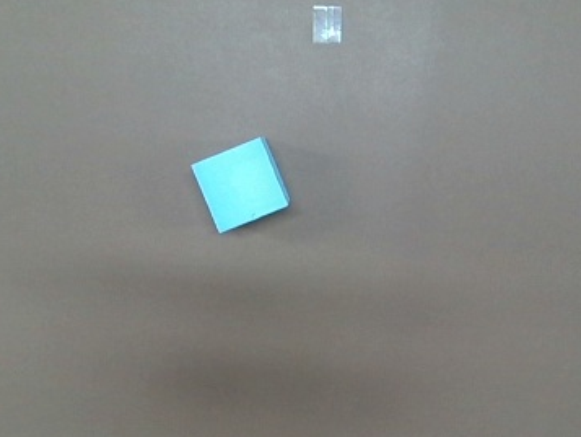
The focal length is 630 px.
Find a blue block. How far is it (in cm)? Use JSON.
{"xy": [240, 180], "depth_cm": 52.0}
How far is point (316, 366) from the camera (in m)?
0.608
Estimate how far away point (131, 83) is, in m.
0.553
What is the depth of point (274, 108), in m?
0.556
